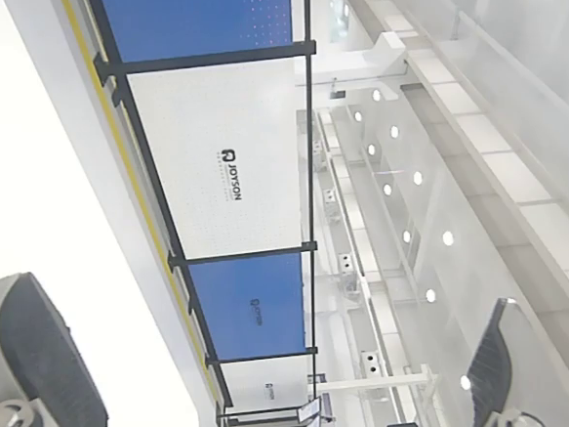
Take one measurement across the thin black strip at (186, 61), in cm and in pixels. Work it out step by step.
Physical span: about 85.9 cm
Edges: (108, 71), (315, 47)
Span in the image = sqrt((315 - 108)^2 + (71 - 47)^2) = 208 px
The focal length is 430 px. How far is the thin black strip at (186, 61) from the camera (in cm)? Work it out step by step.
Depth = focal length * physical span / span in the image = 430 * 85.9 / 208 = 177.6 cm
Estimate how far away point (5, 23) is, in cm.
33.4
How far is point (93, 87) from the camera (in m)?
1.82
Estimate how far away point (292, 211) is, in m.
2.10
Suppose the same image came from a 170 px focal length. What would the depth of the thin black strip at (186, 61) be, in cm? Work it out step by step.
Depth = focal length * physical span / span in the image = 170 * 85.9 / 208 = 70.2 cm
